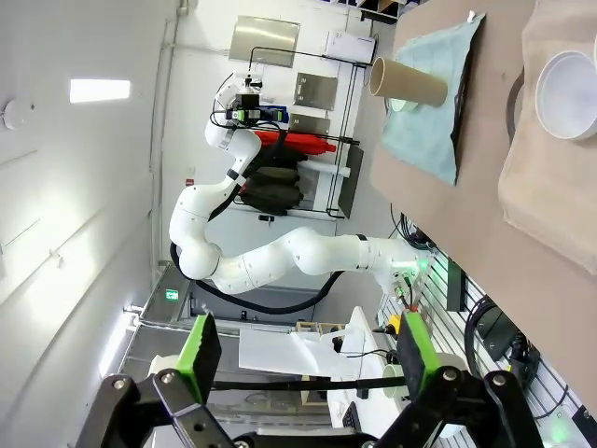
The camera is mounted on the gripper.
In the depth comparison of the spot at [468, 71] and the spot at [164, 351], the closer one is the spot at [468, 71].
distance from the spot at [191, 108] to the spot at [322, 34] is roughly 188 cm
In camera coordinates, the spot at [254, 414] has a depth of 268 cm.
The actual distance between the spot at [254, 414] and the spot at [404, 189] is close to 261 cm.
